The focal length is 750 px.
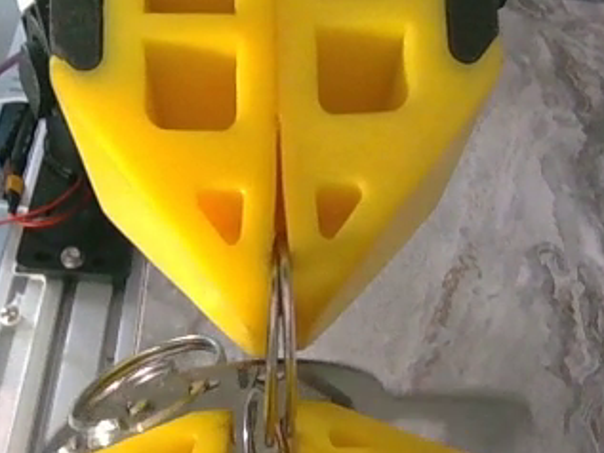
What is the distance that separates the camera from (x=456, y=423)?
1.471 feet

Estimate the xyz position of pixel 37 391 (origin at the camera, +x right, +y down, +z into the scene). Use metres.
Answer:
(-0.148, 0.092, 0.416)

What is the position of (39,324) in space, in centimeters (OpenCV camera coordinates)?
(-15.6, 5.8, 43.8)

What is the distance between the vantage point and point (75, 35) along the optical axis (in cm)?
7.9

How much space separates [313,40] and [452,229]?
463 mm

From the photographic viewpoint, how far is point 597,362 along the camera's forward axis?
0.488 meters

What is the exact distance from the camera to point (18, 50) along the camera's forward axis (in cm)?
56.1

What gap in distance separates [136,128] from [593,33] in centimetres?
70.5

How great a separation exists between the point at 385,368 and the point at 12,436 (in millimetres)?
216

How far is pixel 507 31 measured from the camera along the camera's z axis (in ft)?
2.225

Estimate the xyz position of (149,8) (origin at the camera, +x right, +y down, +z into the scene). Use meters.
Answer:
(-0.018, -0.026, 0.085)

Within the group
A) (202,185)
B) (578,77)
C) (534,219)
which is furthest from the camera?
(578,77)

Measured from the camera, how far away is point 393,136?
0.266 feet

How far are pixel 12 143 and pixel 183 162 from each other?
477 mm

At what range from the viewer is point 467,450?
44.0 cm

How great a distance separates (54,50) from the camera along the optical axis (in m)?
0.079

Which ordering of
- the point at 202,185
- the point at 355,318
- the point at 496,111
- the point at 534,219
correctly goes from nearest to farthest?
1. the point at 202,185
2. the point at 355,318
3. the point at 534,219
4. the point at 496,111

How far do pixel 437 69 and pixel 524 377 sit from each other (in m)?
0.424

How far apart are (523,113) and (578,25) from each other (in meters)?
0.151

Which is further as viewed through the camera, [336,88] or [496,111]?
[496,111]

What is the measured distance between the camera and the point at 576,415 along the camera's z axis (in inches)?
18.28

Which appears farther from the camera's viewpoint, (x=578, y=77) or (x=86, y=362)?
(x=578, y=77)

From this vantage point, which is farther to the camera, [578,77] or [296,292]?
[578,77]
